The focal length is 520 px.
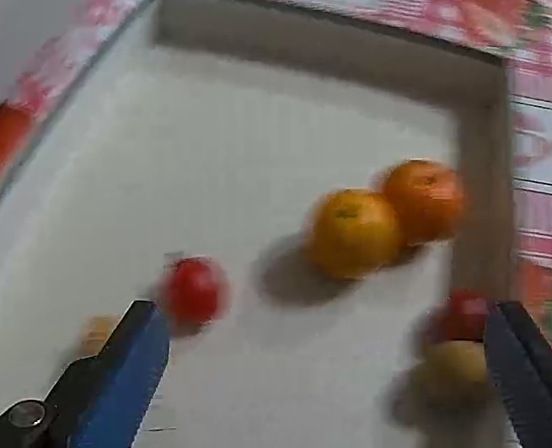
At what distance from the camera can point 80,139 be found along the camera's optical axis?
24.1cm

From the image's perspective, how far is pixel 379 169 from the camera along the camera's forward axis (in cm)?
24.0

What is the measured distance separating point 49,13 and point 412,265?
4.265 feet

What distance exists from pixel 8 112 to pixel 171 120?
8.3 cm

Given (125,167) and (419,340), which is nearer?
(419,340)

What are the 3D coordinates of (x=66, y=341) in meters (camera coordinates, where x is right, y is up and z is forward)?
(-0.083, -0.048, 0.191)

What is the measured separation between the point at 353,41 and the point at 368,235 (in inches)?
5.07

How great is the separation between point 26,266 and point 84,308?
0.117 feet

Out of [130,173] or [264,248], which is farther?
[130,173]

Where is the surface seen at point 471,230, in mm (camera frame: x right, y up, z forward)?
(88, -4, 222)

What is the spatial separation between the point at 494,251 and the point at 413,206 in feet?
0.142

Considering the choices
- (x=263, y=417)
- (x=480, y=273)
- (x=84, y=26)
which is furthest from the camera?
(x=84, y=26)

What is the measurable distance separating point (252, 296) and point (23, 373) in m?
0.099

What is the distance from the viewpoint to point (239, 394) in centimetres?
18.2

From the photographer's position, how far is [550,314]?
20.2cm

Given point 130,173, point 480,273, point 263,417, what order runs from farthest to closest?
point 130,173, point 480,273, point 263,417

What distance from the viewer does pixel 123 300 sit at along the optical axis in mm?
201

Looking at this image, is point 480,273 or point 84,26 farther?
point 84,26

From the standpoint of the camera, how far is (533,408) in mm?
82

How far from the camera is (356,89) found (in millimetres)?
270

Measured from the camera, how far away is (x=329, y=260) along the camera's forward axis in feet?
0.623

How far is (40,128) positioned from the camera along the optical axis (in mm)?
210

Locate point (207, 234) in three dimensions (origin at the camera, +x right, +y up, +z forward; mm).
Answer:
(-29, -5, 219)
